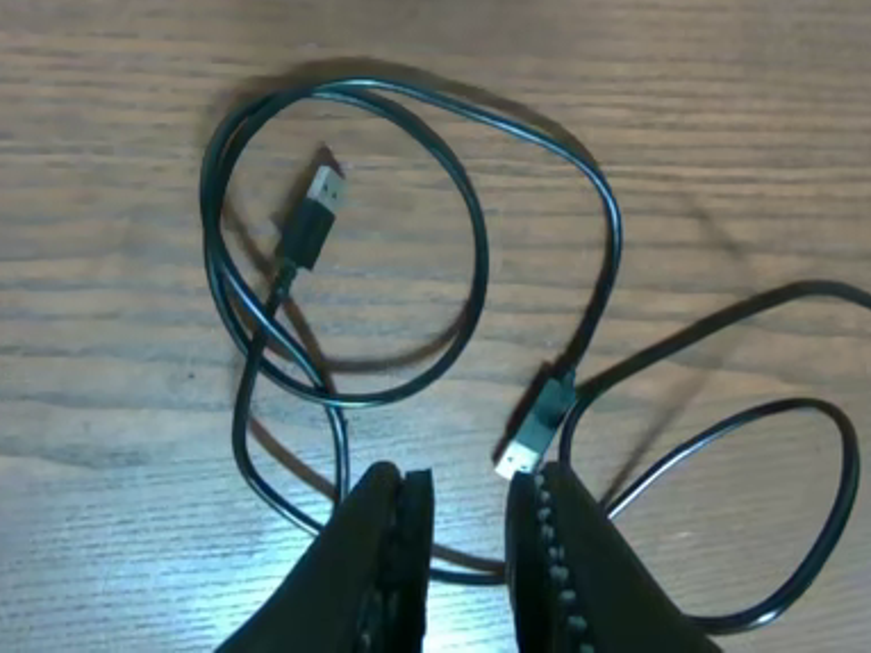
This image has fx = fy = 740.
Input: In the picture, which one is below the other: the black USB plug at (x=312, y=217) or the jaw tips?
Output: the jaw tips
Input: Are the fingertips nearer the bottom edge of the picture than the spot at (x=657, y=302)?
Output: yes
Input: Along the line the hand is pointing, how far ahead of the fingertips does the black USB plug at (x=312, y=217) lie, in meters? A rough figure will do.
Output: 0.15 m
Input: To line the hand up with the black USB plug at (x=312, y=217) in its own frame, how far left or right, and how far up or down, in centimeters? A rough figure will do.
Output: left by 5 cm; down by 3 cm
